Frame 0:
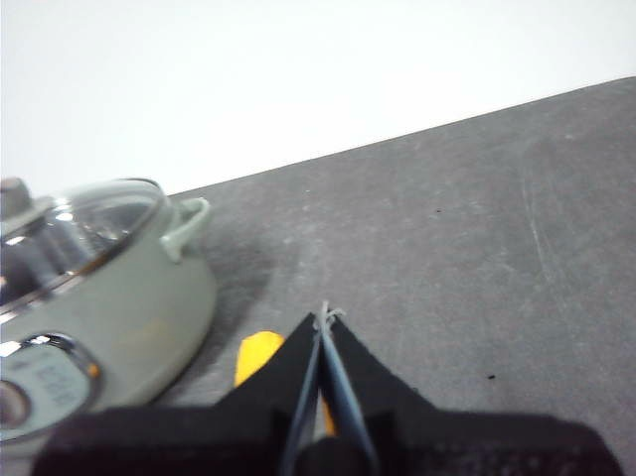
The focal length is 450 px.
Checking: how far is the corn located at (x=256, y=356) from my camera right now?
It's roughly 0.307 meters from the lens.

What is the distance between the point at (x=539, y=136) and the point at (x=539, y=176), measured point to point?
They're about 0.116 meters apart.

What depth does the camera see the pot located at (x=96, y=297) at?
Approximately 0.317 meters.

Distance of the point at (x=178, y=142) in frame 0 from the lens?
It's 0.785 meters away.

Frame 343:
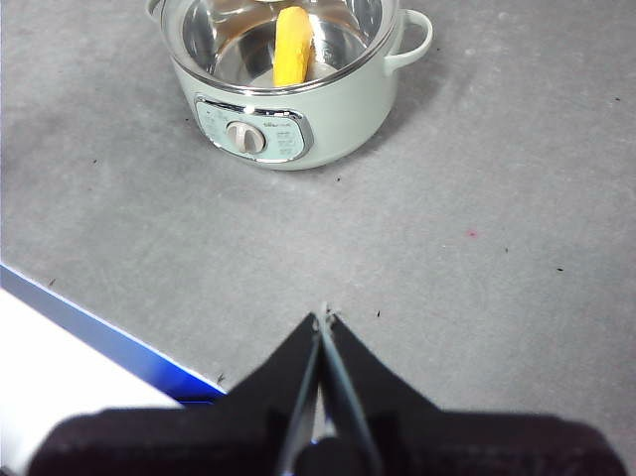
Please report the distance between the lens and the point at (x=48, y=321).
Approximately 0.458 meters.

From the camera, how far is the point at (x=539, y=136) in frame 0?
Somewhere near 0.605 meters.

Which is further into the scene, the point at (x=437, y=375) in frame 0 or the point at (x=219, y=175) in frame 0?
The point at (x=219, y=175) in frame 0 is the more distant one.

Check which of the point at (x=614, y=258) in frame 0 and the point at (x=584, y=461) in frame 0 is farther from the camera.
The point at (x=614, y=258) in frame 0, it's more distant.

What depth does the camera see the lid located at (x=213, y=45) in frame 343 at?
Estimated at 0.524 meters.

